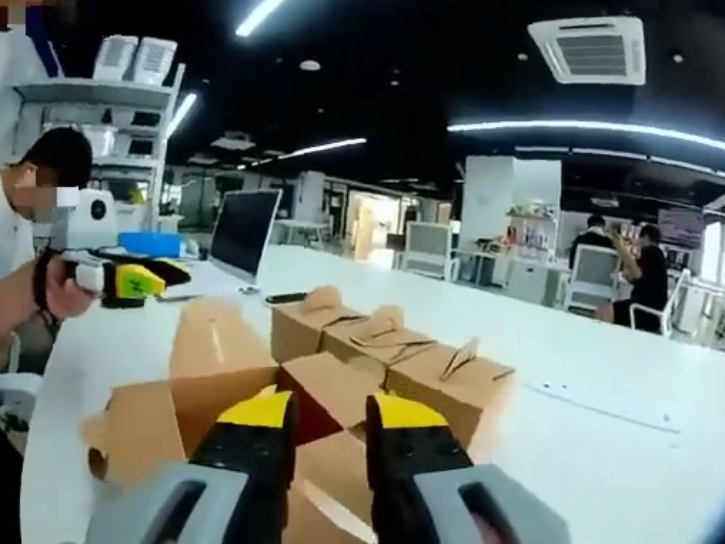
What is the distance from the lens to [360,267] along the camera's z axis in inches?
50.37

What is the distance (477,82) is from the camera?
2.56 m

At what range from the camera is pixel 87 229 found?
211 mm

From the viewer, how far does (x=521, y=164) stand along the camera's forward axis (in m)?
3.54

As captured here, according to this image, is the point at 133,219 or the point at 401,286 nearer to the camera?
the point at 401,286

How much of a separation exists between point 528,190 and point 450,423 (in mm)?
4049

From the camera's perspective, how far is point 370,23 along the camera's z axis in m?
1.90

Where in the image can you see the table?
[611, 439]

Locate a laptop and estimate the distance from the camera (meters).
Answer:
(244,236), 0.773 meters

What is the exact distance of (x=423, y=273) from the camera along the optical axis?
2765 millimetres

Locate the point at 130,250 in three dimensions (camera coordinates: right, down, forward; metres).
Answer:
(-0.847, -0.067, 0.867)

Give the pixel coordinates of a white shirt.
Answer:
(6, 237)

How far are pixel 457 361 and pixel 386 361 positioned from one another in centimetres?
6.5

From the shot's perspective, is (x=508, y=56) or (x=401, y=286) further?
(x=508, y=56)

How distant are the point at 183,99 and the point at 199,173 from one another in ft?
6.09

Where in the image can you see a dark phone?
(289, 297)

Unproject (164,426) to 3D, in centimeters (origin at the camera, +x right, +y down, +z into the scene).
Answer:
(-11.1, 9.3, 13.1)

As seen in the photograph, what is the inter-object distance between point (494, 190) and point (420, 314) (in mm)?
4589

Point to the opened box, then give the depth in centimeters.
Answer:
(213, 389), 20.0 centimeters

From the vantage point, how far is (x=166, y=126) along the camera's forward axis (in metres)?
1.57

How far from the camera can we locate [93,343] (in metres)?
0.30

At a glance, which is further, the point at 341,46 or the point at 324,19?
the point at 341,46
